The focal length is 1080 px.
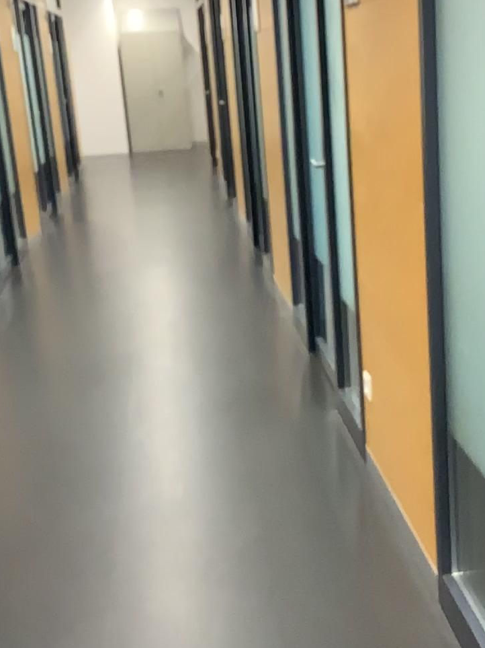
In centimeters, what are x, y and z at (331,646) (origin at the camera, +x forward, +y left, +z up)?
(267, -22, -80)

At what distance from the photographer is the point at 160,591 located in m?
3.02

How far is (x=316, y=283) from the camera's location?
14.7ft

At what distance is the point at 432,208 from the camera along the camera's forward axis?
276 centimetres

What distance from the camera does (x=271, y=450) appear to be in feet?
13.2

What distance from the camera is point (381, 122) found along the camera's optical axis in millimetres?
2776

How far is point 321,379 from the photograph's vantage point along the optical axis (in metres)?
4.56

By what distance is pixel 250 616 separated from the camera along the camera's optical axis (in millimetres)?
2849

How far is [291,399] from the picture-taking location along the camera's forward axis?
456 centimetres

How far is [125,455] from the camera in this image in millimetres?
4062

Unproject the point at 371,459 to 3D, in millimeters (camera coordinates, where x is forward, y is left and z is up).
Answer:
(3475, -420, -442)
